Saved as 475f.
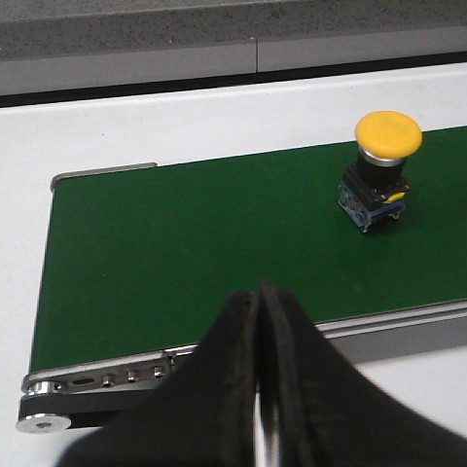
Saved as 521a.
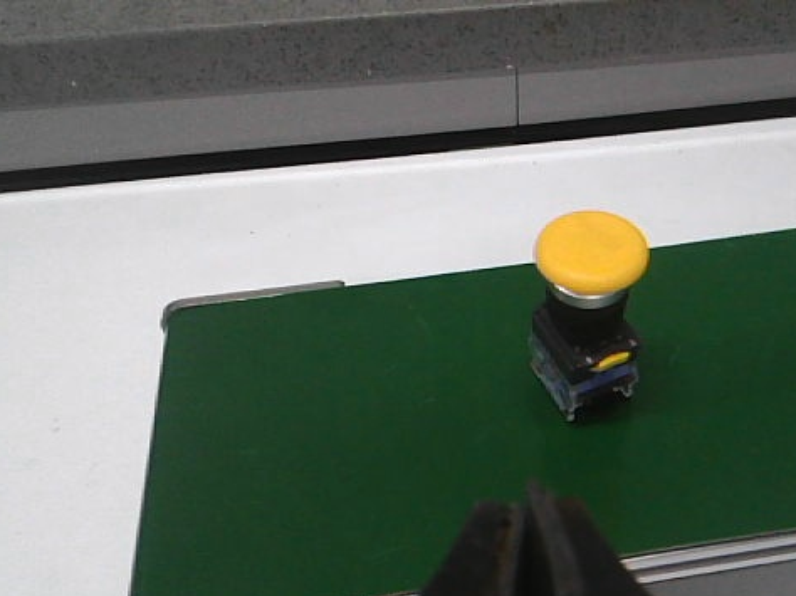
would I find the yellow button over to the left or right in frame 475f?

Right.

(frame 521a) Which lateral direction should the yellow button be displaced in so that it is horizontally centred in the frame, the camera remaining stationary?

Left.

